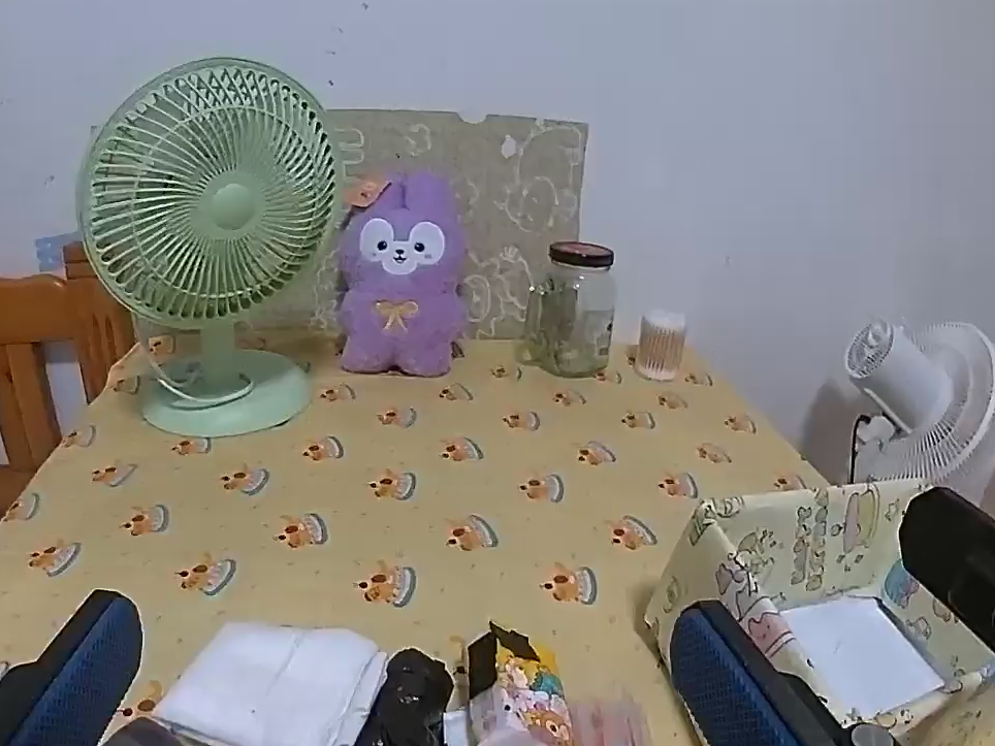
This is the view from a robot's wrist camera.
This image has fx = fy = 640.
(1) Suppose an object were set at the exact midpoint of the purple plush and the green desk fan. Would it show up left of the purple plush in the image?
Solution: Yes
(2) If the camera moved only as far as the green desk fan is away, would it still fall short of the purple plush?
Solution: Yes
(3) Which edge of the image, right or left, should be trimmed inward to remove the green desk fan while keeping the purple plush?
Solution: Left
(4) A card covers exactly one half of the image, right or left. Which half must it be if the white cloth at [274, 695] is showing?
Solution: Right
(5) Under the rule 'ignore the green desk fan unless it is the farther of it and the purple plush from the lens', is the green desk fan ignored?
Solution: Yes
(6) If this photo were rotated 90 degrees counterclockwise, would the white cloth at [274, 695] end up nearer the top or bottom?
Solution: Bottom
